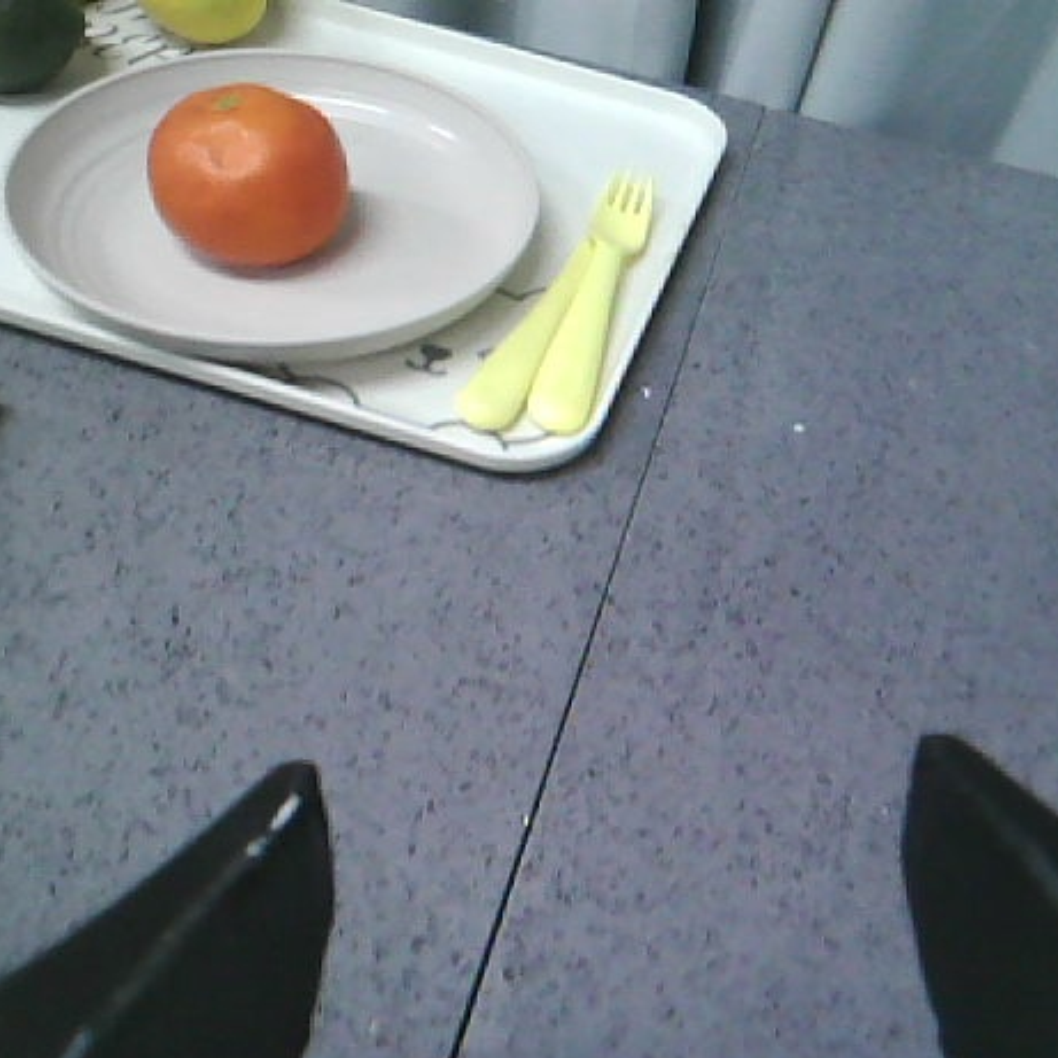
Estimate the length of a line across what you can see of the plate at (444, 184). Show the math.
Actual size ≈ 19.2 cm
Edges: (5, 205), (538, 205)
Size in the image = 538 - 5 = 533 px
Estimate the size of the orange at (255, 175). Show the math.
Actual size ≈ 6.8 cm
Edges: (150, 175), (347, 175)
Size in the image = 347 - 150 = 197 px
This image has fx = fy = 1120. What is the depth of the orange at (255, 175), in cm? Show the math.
Depth = focal length × actual size / size in the image = 1120 × 6.8 / 197 = 38.7 cm
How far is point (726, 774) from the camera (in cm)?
31.4
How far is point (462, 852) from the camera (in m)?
0.290
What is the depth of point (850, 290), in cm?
47.6
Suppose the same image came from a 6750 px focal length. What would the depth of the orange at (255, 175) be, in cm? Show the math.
Depth = focal length × actual size / size in the image = 6750 × 6.8 / 197 = 233.0 cm
